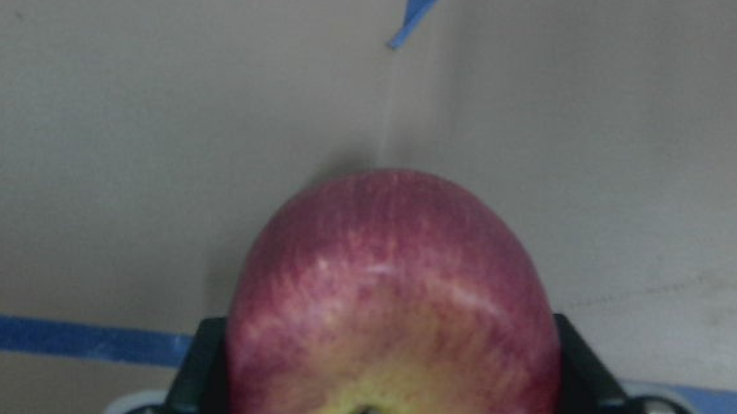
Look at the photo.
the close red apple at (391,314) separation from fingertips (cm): 3.7
